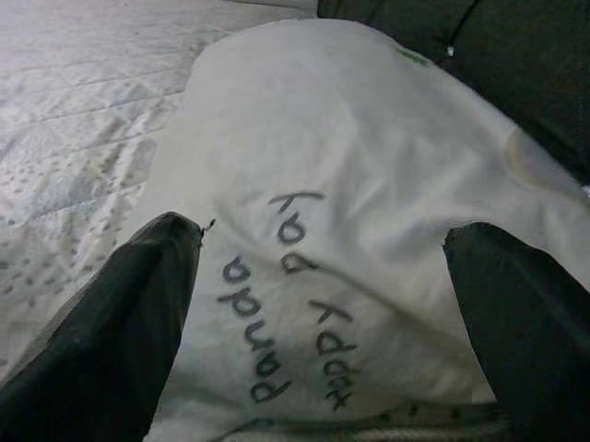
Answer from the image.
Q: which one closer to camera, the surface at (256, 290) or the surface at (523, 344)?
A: The surface at (523, 344).
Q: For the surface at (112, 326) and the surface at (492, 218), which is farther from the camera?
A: The surface at (492, 218).
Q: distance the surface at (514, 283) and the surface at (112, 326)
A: 73 millimeters.
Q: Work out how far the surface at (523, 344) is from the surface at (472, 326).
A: 19 millimeters.
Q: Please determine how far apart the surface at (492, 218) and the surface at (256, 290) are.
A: 131 millimeters.
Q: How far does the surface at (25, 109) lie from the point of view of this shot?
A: 541 millimeters.
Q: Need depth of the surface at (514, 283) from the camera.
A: 73 millimeters.
